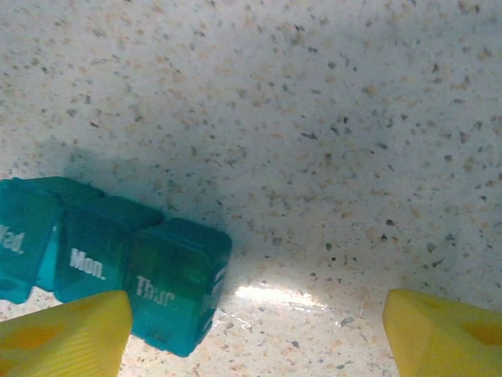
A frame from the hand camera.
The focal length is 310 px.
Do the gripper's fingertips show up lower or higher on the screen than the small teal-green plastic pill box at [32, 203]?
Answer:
lower
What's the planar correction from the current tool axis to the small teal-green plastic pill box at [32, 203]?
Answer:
left: 0.078 m, up: 0.021 m
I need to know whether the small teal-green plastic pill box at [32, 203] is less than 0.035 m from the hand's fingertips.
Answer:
no
